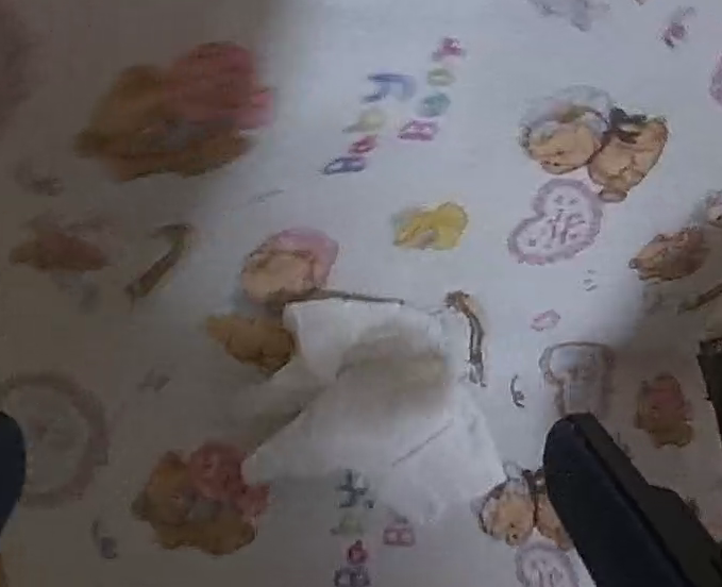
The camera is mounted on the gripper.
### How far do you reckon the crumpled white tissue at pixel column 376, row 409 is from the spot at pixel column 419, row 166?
about 2.5 in

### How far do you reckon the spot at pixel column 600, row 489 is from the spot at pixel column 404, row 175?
about 3.2 in

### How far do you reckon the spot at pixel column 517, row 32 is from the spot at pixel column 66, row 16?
about 3.2 in

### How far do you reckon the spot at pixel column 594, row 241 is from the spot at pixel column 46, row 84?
about 5.5 in

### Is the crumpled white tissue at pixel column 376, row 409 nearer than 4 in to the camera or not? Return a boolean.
false

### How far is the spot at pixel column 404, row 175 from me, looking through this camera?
about 5.8 in

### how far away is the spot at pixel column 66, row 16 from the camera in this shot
about 3.1 in

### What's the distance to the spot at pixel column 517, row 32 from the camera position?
about 4.6 in

